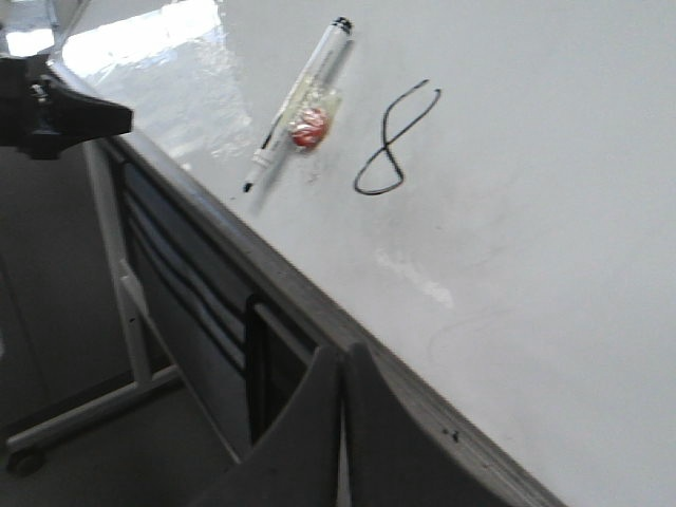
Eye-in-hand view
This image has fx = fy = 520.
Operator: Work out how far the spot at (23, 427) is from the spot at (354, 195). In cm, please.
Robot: 122.1cm
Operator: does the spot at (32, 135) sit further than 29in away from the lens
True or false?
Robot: False
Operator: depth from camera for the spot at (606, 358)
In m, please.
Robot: 0.215m
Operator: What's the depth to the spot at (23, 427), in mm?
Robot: 1192mm
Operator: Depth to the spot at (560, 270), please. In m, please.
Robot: 0.237m
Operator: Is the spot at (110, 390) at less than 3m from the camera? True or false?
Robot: True
